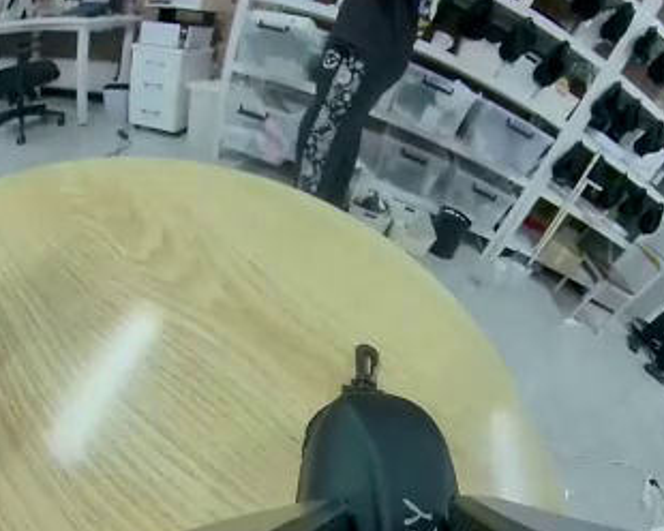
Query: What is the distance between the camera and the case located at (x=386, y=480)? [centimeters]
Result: The depth is 9.3 cm.
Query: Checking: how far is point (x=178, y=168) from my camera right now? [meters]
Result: 0.353 m from the camera.
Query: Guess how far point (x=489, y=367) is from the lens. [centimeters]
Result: 24.0 cm.
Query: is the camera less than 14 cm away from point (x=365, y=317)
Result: no
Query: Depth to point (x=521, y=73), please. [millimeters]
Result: About 1582 mm.
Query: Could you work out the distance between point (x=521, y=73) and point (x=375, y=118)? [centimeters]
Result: About 88.0 cm apart.
